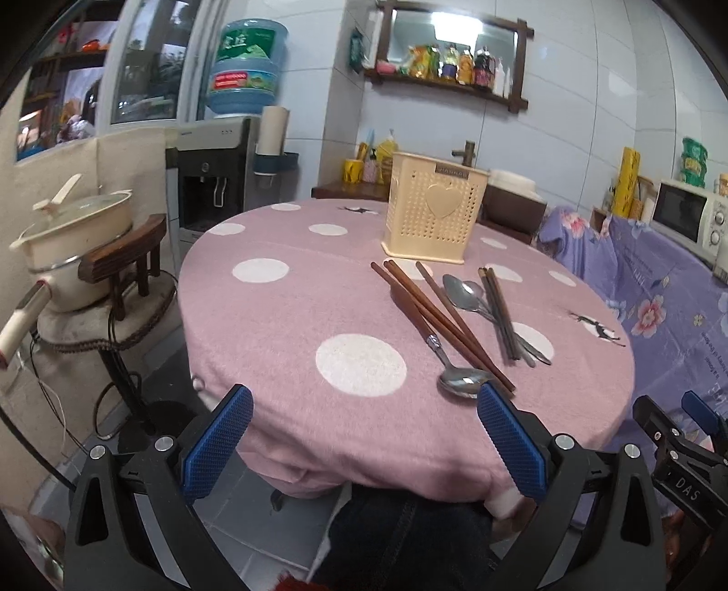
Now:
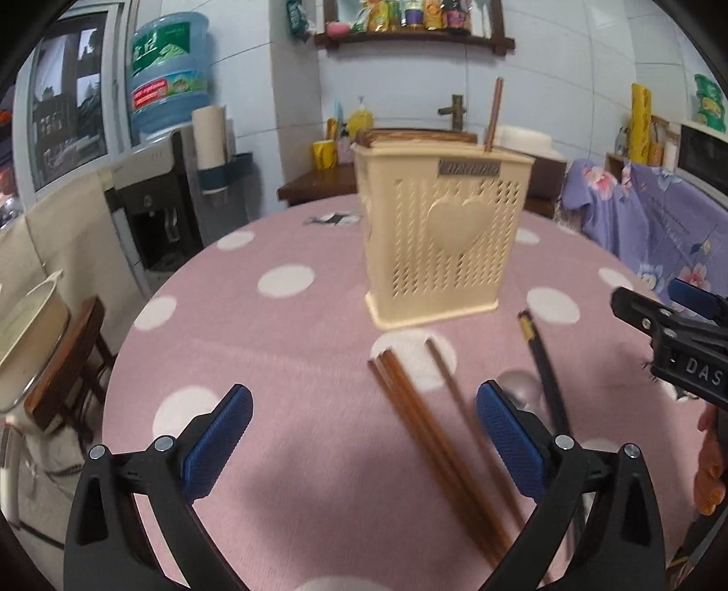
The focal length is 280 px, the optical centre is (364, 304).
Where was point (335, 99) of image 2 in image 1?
[370, 127]
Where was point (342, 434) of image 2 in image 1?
[365, 284]
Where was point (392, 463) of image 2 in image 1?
[393, 297]
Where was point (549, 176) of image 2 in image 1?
[530, 213]
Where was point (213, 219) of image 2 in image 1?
[254, 197]
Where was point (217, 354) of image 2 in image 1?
[283, 249]
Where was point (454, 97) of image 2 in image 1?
[467, 143]
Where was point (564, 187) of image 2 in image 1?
[543, 225]
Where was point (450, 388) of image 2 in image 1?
[428, 282]
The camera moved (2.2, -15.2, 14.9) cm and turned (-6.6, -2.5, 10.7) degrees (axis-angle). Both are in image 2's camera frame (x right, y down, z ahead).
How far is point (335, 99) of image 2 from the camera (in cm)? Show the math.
Match in image 1: (370, 127)
Lens distortion: too large to triangulate
Depth by eye ≈ 92.6 cm
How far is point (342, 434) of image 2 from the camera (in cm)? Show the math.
Match in image 1: (365, 284)
Lens distortion: too large to triangulate
Depth by eye ≈ 17.6 cm
